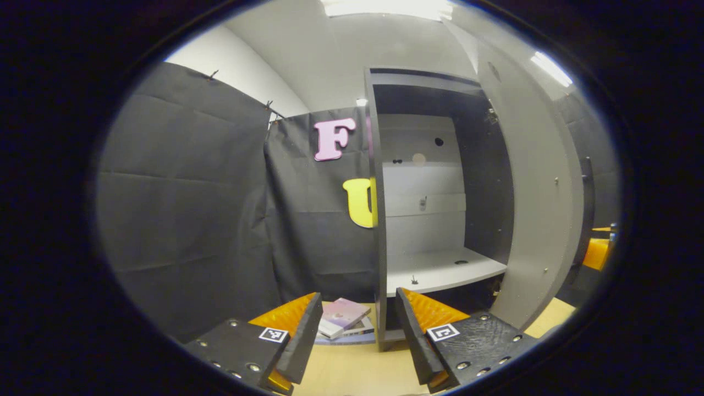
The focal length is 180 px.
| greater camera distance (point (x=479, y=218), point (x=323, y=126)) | point (x=323, y=126) |
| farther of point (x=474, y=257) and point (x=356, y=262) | point (x=356, y=262) |
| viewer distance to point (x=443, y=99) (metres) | 0.45 |
